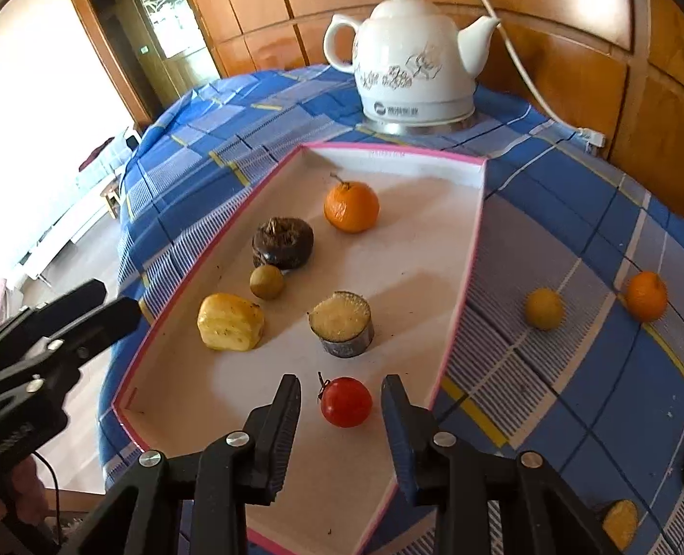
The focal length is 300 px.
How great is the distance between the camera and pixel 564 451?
114 mm

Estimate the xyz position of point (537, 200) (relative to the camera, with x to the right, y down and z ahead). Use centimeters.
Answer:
(17.6, -7.4, 22.1)

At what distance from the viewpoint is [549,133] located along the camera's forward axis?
0.290 m

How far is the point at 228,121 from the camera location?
0.517 meters

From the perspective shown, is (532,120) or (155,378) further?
(532,120)

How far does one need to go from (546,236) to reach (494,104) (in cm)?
28.1

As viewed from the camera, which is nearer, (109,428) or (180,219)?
(109,428)

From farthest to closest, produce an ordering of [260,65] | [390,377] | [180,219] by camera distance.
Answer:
[260,65]
[180,219]
[390,377]

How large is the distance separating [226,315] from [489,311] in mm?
168

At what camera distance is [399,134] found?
1.068 feet

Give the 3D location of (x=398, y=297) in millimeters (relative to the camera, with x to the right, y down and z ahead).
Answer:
(36, 13, 191)

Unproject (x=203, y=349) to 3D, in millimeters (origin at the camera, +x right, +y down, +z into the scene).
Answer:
(-102, 51, 197)

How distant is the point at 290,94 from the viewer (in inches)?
20.88

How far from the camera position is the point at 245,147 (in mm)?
380

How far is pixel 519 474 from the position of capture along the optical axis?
0.056 m

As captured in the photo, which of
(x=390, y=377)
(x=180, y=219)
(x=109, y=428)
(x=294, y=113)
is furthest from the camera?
(x=294, y=113)

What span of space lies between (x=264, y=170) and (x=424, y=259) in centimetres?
22.7

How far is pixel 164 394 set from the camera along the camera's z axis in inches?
7.10

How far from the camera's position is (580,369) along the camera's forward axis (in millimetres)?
139

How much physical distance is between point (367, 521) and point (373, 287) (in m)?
0.145

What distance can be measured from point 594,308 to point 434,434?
179 mm

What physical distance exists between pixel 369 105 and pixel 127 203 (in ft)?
1.456
